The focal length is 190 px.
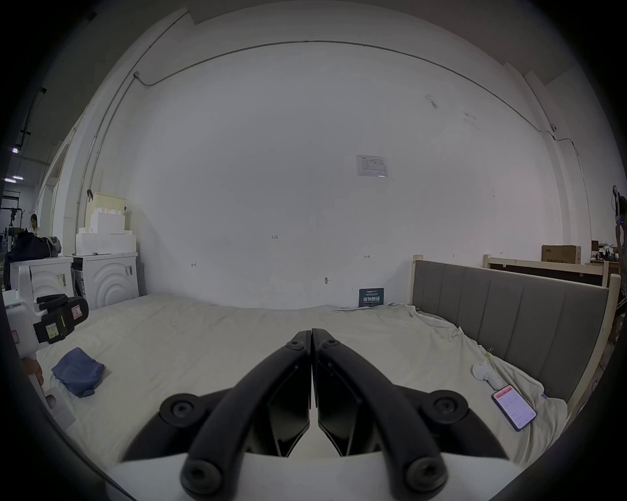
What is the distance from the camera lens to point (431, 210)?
119.2 cm

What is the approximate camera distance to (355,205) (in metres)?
1.197

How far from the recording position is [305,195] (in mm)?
1199

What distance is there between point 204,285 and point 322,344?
1414mm

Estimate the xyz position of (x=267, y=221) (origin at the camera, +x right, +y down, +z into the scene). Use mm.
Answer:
(-312, -196, 1205)

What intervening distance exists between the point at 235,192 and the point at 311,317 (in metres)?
0.982

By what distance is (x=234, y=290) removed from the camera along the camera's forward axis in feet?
3.976

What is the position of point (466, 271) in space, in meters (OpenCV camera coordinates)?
(0.651, 0.088, 0.618)

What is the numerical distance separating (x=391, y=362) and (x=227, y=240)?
1.195 meters

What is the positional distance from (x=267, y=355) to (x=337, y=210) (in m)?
0.944

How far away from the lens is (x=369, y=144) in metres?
1.183

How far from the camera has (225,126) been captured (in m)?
1.189

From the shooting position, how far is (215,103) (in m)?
1.181

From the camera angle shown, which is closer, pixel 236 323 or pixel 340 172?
pixel 236 323

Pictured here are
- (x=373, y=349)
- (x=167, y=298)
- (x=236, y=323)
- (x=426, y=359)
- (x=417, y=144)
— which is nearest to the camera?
(x=426, y=359)

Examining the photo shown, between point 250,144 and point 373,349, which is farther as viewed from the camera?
point 250,144

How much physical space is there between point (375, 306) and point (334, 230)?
56.7cm

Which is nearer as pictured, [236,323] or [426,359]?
[426,359]

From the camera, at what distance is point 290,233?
1205mm

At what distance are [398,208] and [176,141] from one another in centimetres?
198.5

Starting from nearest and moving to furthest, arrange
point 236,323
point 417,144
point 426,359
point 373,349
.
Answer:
point 426,359, point 373,349, point 236,323, point 417,144

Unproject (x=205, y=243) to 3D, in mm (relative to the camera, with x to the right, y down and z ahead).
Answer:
(-796, -53, 1212)

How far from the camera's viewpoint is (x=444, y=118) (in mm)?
1158
